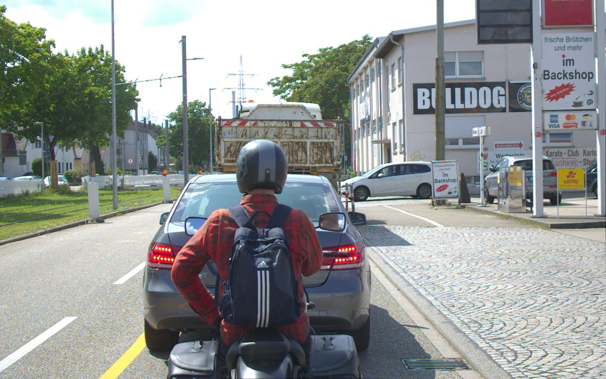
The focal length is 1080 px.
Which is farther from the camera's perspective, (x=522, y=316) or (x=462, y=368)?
(x=522, y=316)

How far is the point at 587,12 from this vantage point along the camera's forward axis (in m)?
25.4

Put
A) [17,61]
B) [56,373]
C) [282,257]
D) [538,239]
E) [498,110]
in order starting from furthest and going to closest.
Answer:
[17,61], [498,110], [538,239], [56,373], [282,257]

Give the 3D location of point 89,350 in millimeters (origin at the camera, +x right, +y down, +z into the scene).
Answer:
(-1801, 1393, 9203)

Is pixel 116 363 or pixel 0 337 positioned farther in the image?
pixel 0 337

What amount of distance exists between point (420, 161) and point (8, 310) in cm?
3592

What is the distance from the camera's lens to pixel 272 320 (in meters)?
4.57

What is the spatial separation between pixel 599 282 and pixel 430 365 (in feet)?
17.4

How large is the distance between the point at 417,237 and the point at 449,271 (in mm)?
6961

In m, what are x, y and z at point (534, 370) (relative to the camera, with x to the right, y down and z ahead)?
(1.73, 1.36, 7.99)

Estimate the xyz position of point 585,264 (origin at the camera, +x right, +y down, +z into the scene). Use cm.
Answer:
(405, 111, 1539)

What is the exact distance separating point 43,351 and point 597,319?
5.13 metres

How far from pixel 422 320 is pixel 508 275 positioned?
3.73m

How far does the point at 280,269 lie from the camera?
15.1ft

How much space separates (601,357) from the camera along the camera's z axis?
8.40m

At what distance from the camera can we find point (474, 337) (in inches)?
381

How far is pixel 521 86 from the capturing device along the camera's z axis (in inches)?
1944

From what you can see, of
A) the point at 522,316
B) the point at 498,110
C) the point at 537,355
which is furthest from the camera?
the point at 498,110

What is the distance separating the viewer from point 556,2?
83.5 feet

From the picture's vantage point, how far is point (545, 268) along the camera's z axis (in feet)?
48.9

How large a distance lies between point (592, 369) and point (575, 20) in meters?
18.8

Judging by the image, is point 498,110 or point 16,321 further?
point 498,110

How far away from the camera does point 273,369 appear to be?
4501mm
